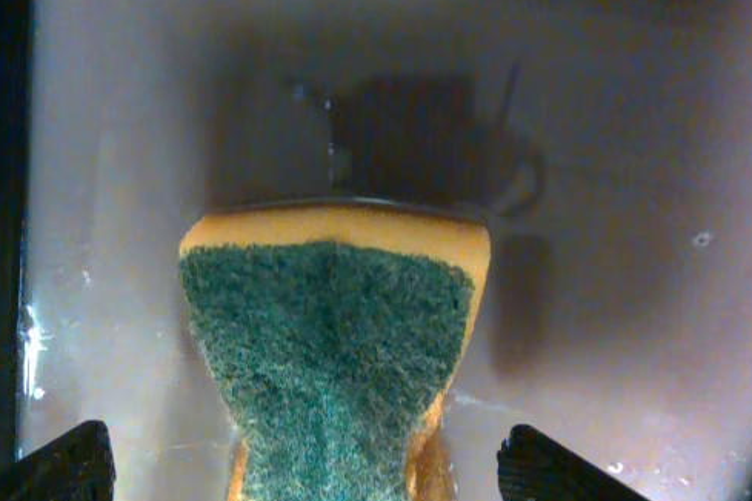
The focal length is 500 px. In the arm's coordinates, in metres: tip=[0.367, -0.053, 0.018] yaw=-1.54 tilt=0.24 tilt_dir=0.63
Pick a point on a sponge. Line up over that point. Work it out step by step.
Sponge: at (336, 289)
Where the gripper would land: (302, 449)
Gap right in the image ≈ 0.006 m
Gap up in the image ≈ 0.034 m
Image right, in the arm's axes = (cos(yaw), sin(yaw)) = (cos(-1.54), sin(-1.54)) = (0.031, -1.000)
Image up, in the arm's axes = (-sin(yaw), cos(yaw)) = (1.000, 0.031)
Move = gap right × image right + gap up × image up = 0.006 × (0.031, -1.000) + 0.034 × (1.000, 0.031) = (0.034, -0.005) m
New position = tip + move = (0.367, -0.053) + (0.034, -0.005) = (0.401, -0.058) m
Length of the move = √(0.034² + (-0.005)²) = 0.034 m
Lined up to begin with (within 0.02 m)? 0.034 ≥ 0.02, so no
